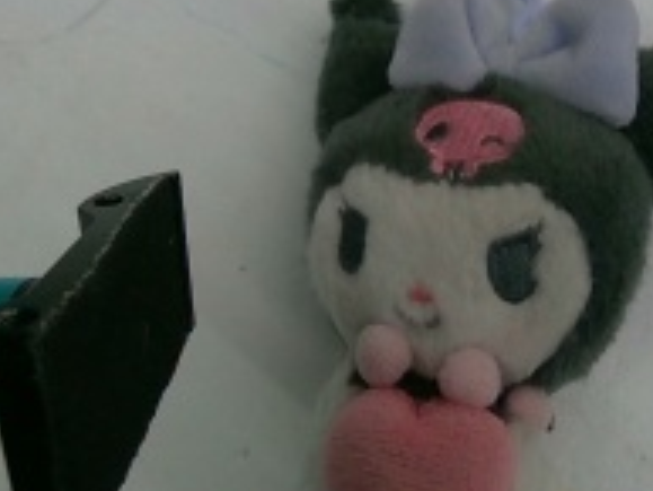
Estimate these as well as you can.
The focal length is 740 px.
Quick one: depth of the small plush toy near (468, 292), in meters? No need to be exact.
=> I'd estimate 0.12 meters.
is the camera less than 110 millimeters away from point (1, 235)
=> no
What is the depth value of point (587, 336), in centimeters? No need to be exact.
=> Roughly 12 centimeters.
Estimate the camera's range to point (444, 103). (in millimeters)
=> 127 millimeters.
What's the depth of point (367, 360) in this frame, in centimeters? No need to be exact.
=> It's roughly 12 centimeters from the lens.
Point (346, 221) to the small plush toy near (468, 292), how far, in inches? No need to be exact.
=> 1 inch or so.
